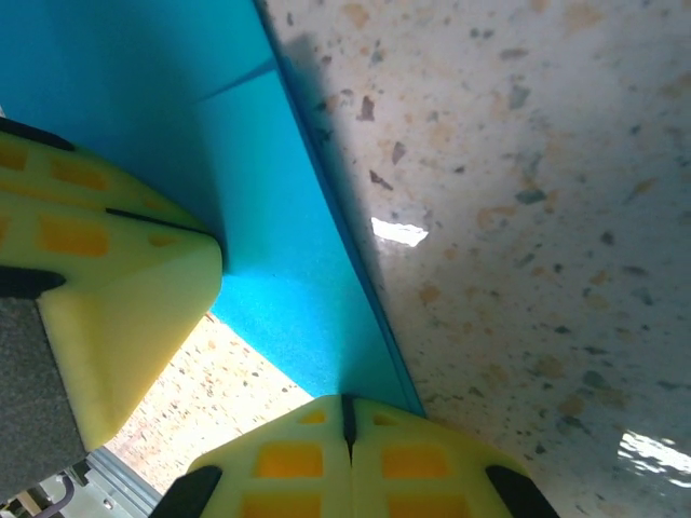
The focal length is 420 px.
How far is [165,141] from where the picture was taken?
83mm

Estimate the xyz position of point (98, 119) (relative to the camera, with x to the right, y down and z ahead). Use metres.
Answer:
(-0.055, -0.032, 0.093)

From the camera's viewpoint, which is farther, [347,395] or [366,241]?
[347,395]

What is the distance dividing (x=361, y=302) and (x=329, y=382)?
0.088 ft

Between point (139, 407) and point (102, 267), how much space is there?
150mm

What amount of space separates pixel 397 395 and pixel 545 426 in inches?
1.03

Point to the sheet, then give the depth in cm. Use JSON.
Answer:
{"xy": [281, 259], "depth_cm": 8.0}

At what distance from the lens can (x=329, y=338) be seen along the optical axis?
8.4cm

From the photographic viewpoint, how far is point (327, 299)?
0.079 meters

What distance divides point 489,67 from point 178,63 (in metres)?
0.052

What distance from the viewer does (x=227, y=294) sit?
9.7cm

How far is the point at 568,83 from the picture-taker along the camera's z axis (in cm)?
4.4

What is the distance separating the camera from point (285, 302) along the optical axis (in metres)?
0.087

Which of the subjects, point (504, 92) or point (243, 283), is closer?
point (504, 92)

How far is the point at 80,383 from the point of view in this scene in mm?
63

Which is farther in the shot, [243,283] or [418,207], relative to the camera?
[243,283]

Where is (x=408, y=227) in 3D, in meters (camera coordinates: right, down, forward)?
(0.009, -0.005, 0.063)

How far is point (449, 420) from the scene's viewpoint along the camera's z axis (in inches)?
3.08
